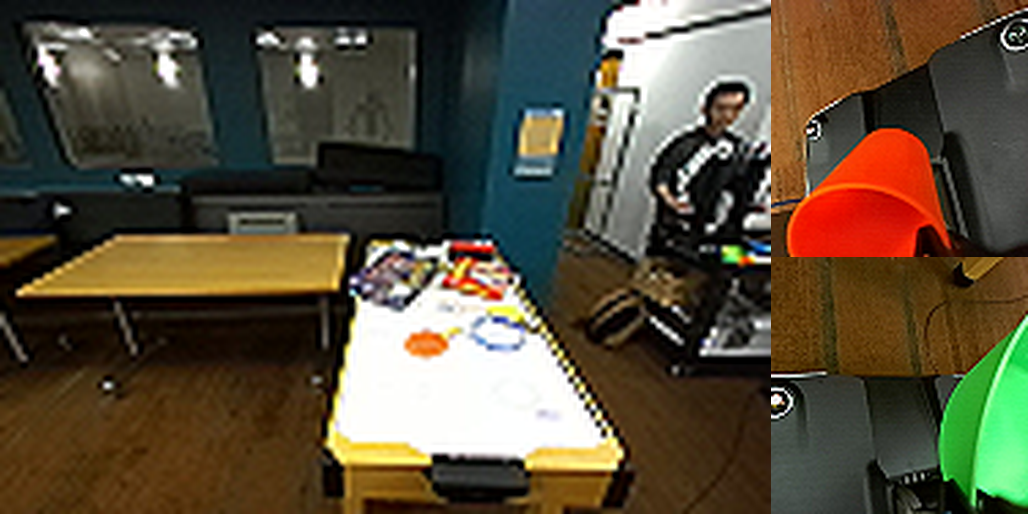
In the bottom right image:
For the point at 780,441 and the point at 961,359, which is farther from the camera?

That would be the point at 961,359.

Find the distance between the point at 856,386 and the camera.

Around 0.541 m.

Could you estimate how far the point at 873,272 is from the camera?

About 0.981 m from the camera.

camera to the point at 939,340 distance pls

Close to 1.063 m.

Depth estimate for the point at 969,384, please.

Looks like 0.151 m.

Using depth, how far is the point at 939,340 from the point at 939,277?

0.321 m

